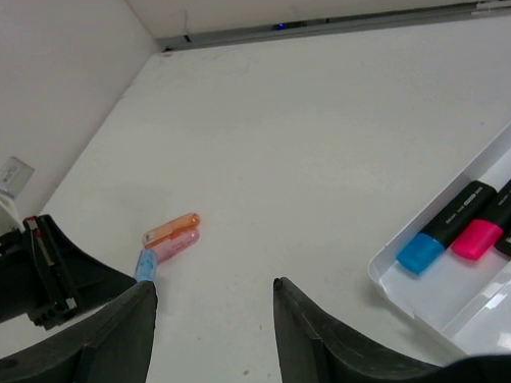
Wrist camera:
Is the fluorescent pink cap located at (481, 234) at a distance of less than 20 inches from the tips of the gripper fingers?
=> yep
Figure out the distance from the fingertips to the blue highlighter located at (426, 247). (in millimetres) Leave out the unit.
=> 272
